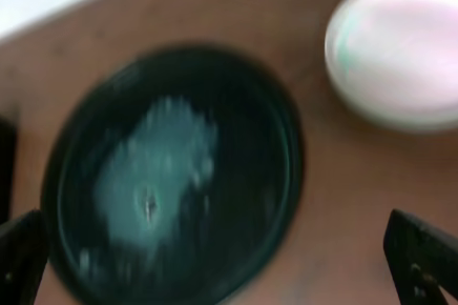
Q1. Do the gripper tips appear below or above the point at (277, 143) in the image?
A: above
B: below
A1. B

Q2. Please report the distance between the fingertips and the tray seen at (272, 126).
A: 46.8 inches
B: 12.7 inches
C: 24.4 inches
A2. B

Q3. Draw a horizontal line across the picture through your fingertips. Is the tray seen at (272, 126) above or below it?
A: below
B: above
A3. B

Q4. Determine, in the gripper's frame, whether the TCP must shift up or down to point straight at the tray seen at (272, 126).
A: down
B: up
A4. A

